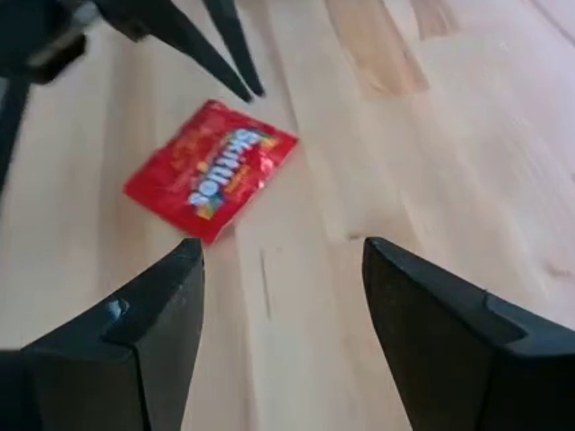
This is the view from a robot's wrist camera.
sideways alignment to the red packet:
Left by 39 mm.
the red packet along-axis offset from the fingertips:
141 mm.
